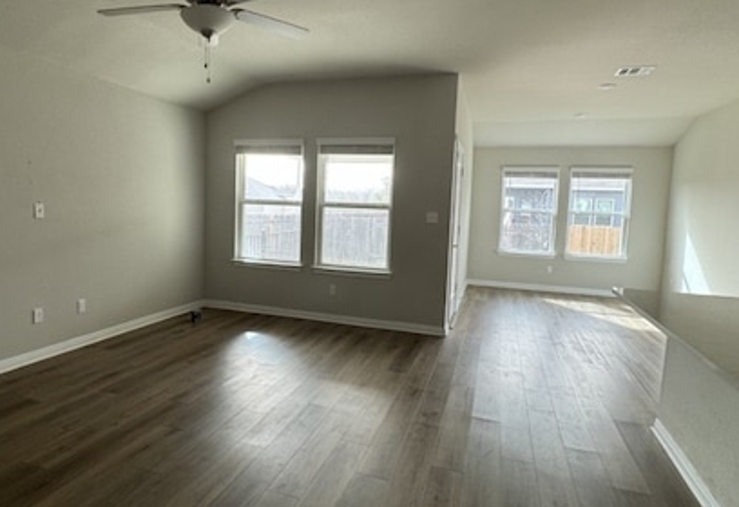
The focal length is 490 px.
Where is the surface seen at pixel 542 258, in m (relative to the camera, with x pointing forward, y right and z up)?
(8.76, 2.98, -0.11)

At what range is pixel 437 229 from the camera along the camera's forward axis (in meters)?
5.38

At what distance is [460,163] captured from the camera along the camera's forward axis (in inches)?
241

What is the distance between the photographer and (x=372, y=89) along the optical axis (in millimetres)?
5515

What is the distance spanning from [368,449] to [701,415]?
1739mm

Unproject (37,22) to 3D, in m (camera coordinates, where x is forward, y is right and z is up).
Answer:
(3.45, -2.41, 1.66)

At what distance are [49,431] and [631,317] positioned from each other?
22.0 feet

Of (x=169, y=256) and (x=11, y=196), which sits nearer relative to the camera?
(x=11, y=196)

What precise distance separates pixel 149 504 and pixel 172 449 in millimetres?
496

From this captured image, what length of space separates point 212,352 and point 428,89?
3.48 meters

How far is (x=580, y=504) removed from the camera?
2.36 m

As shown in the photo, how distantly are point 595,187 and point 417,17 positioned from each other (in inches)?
236

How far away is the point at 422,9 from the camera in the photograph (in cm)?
356

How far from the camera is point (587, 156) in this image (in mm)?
8545

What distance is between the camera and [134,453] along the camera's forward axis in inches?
99.8

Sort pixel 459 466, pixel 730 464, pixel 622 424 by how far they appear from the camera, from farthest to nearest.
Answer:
pixel 622 424 > pixel 459 466 > pixel 730 464

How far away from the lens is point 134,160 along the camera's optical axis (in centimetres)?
500

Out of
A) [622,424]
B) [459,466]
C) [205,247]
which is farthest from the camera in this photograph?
[205,247]

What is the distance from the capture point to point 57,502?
6.82 feet

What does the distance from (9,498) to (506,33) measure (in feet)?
14.2

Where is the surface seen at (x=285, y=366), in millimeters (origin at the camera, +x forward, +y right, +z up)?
(4096, -737, -980)

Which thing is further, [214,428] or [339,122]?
[339,122]

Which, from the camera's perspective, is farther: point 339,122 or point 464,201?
point 464,201
